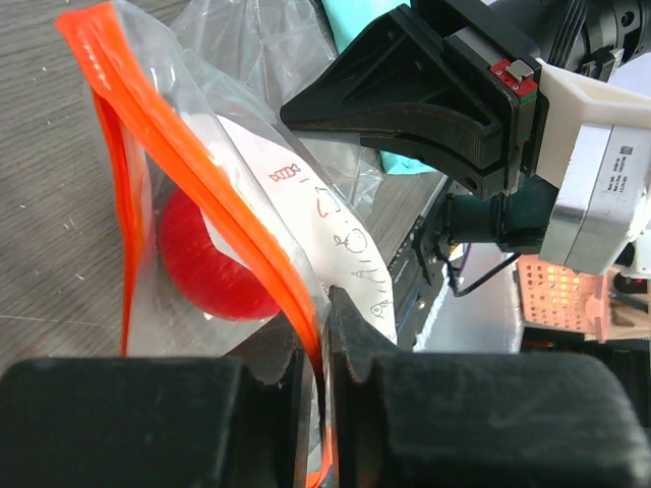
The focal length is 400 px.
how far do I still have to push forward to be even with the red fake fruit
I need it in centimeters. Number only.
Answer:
1.6
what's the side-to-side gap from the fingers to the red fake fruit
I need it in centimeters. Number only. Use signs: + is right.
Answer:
-4.5
